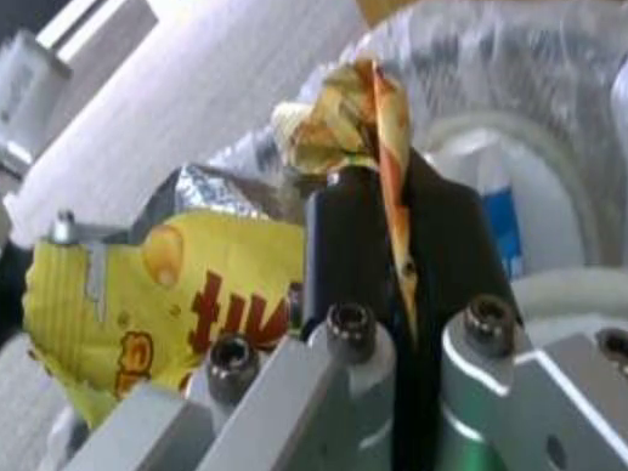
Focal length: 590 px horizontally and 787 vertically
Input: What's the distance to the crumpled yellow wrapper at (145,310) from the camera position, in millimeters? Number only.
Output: 167
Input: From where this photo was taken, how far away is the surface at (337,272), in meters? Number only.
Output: 0.104
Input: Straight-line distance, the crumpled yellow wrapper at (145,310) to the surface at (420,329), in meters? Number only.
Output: 0.092
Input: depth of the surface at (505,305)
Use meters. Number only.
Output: 0.096
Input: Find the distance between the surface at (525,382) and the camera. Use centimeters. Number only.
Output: 8.2
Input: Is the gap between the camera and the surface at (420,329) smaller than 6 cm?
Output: No.
